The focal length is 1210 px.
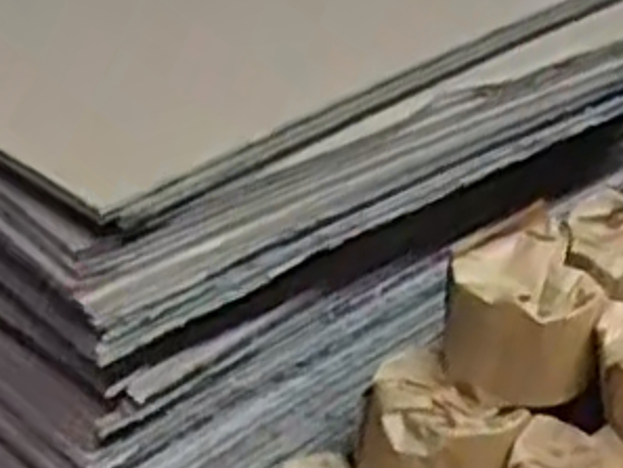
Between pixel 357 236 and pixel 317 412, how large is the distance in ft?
0.451

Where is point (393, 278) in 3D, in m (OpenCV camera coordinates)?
(0.045, 0.024, 0.661)

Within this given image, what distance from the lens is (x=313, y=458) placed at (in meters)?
0.641

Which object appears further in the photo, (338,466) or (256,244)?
(338,466)

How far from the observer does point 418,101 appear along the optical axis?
57.4cm

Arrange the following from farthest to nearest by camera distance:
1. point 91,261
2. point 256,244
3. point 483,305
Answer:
point 483,305, point 256,244, point 91,261

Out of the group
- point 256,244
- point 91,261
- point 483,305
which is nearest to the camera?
point 91,261

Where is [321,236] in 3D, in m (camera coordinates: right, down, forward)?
(0.005, 0.001, 0.551)

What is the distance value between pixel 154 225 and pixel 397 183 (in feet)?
0.502

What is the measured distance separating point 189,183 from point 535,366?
0.213 meters

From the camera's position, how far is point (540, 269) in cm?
62.1

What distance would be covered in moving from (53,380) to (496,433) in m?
0.211

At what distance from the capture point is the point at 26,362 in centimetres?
56.8

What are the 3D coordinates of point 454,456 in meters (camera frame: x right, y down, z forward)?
(0.069, 0.108, 0.586)

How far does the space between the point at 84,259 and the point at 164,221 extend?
0.112 feet

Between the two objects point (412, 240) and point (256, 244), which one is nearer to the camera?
point (256, 244)

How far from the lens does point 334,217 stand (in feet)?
1.826

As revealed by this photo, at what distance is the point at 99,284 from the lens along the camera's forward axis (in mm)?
476

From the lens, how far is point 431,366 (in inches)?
25.15

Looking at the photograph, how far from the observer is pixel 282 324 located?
0.597 metres

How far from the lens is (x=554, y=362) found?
58.7 centimetres

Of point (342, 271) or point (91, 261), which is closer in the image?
point (91, 261)

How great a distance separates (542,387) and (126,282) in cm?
22.8
